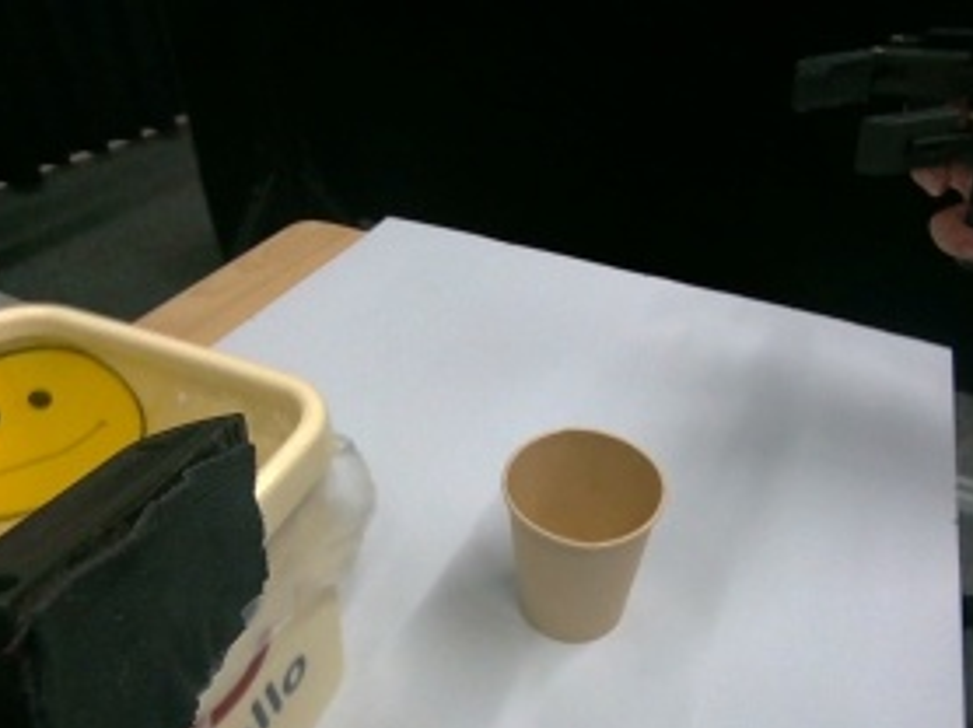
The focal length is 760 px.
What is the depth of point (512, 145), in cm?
128.9
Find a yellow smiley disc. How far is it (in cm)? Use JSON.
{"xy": [36, 414], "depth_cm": 31.2}
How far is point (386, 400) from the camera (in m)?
0.50
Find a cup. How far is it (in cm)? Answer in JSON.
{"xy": [582, 481], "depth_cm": 38.0}
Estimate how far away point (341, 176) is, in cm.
151.4
